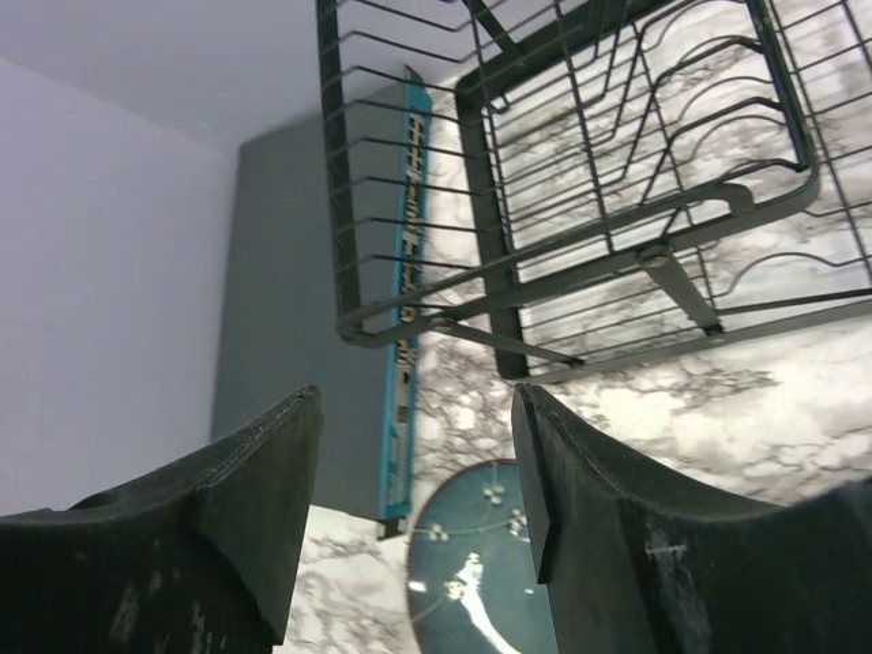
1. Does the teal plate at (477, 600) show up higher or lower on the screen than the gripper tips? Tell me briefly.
The teal plate at (477, 600) is lower in the image.
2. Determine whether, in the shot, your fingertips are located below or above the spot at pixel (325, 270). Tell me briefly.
In the shot, the fingertips are below the spot at pixel (325, 270).
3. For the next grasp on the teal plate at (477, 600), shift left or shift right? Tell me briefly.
For the teal plate, it's right.
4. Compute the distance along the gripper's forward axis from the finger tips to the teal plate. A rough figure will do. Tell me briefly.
0.03 m in the pointing direction.
